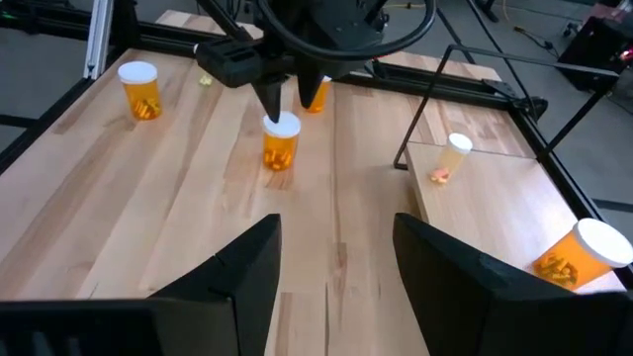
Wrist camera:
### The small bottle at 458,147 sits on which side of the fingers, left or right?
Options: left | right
right

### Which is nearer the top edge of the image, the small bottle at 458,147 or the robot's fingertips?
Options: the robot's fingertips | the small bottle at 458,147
the small bottle at 458,147

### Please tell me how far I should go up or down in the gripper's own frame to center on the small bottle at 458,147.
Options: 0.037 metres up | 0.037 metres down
0.037 metres down

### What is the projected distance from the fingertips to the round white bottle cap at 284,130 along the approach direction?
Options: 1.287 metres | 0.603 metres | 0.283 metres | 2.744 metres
0.283 metres

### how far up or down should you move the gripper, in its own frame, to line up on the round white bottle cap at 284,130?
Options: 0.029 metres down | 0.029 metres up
0.029 metres down

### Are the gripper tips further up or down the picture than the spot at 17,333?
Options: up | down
up

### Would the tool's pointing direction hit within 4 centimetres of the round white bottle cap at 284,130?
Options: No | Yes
No

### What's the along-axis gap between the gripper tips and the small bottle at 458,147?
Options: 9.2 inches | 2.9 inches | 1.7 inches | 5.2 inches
9.2 inches

